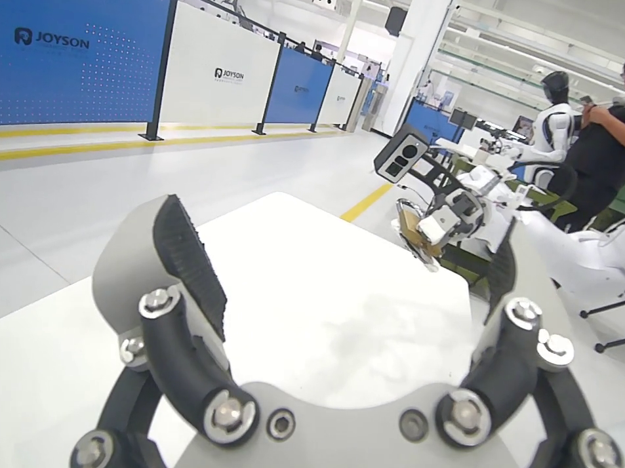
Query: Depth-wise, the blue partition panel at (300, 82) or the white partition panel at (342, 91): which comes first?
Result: The blue partition panel, I think.
